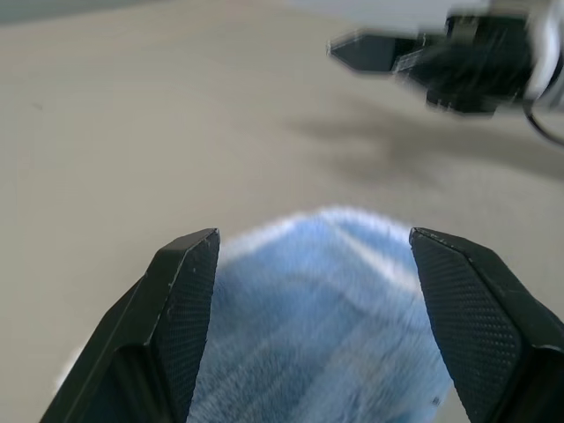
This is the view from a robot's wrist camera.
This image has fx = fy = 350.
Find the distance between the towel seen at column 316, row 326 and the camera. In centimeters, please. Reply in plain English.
Somewhere near 16.8 centimeters.
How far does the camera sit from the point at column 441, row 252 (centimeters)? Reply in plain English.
Around 8.6 centimeters.
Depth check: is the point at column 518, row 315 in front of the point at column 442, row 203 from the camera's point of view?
Yes.
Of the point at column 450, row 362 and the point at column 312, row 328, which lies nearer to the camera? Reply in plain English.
The point at column 450, row 362 is in front.
